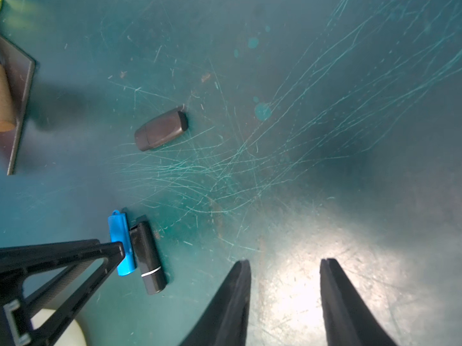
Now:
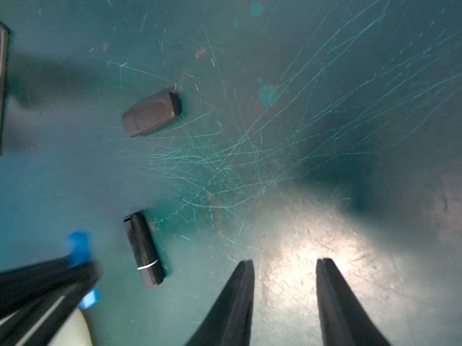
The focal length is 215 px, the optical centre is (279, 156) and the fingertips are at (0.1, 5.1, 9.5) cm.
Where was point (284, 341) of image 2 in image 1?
[279, 340]
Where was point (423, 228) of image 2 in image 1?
[398, 221]
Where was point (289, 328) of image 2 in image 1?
[283, 327]
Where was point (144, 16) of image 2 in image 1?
[158, 48]
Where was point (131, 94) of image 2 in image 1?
[143, 113]
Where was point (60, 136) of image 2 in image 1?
[74, 154]
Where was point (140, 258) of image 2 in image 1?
[144, 264]
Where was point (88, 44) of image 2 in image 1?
[107, 72]
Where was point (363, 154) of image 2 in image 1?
[343, 158]
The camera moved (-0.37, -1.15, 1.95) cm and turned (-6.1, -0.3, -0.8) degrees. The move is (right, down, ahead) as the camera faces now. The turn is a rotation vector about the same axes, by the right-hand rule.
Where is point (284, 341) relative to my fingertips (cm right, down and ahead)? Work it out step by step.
Same point in image 1: (279, 340)
Lens distortion: small
Without the rotation = (279, 340) rotated by (6.1, 0.3, 0.8) degrees = (278, 304)
Disparity in y = 304 - 341 = -37 px
Pixels from centre = 304 - 156 = 148 px
Depth = (focal length × move down - pixels from centre × move ahead) / disparity = (215 × (-1.15) - 148 × 1.95) / (-37) = (-247.25 - 288.6) / (-37) = -535.85 / (-37) = 14.5 cm
Right of the camera ≈ 0.3 cm
Down from the camera ≈ 11.7 cm
From the fingertips = (right, down, depth) - fingertips = (0.3, 11.7, 14.5) - (0.1, 5.1, 9.5) = (0.2, 6.6, 5.0) cm
If I closed now, would that point be between the fingertips? no
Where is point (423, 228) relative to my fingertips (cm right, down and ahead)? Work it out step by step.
Same point in image 1: (398, 221)
Lens distortion: small
Without the rotation = (398, 221) rotated by (6.1, 0.3, 0.8) degrees = (396, 198)
Disparity in y = 198 - 228 = -30 px
Pixels from centre = 198 - 156 = 42 px
Depth = (focal length × move down - pixels from centre × move ahead) / disparity = (215 × (-1.15) - 42 × 1.95) / (-30) = (-247.25 - 81.9) / (-30) = -329.15 / (-30) = 11.0 cm
Right of the camera ≈ 7.4 cm
Down from the camera ≈ 3.5 cm
From the fingertips = (right, down, depth) - fingertips = (7.4, 3.5, 11.0) - (0.1, 5.1, 9.5) = (7.3, -1.6, 1.5) cm
If I closed now, would that point be between the fingertips? no
